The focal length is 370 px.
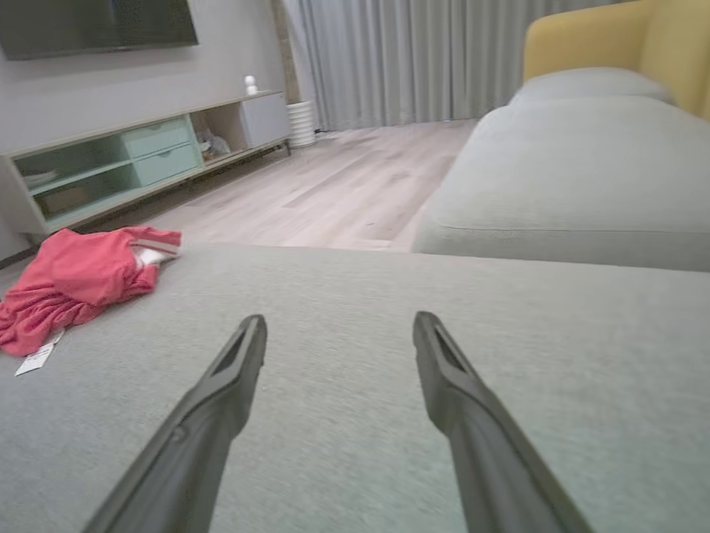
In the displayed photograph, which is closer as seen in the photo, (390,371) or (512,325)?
(390,371)

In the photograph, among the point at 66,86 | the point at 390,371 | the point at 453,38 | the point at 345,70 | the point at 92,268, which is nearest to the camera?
the point at 390,371

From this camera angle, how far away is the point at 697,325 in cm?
23.5

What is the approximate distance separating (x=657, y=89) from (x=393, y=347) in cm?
172.1

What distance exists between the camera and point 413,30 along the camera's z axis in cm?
337.1

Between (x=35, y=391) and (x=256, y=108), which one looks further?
(x=256, y=108)

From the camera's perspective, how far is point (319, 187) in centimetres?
212.2

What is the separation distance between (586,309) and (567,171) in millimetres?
409

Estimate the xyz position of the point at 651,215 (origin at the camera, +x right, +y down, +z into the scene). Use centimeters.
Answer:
(36.9, -6.3, 46.9)

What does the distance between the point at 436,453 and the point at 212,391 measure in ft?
0.449

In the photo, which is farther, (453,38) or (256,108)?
(453,38)

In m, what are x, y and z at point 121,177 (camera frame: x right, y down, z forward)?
(-1.342, -0.515, 2.051)

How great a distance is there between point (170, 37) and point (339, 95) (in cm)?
186.8

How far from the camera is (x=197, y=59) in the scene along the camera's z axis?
265.5 centimetres

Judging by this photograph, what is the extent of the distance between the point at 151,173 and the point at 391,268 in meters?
2.132

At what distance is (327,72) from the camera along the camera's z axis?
3.838 meters

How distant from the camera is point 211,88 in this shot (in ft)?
9.113

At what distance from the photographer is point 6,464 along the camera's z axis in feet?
0.680

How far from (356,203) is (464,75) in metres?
2.287

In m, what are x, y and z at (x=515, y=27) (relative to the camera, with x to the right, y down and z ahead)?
(1.272, -1.896, 3.060)

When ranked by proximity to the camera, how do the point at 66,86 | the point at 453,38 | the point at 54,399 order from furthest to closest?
the point at 453,38
the point at 66,86
the point at 54,399

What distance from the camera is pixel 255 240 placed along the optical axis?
1557 mm

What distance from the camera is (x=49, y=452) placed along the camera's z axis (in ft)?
0.689
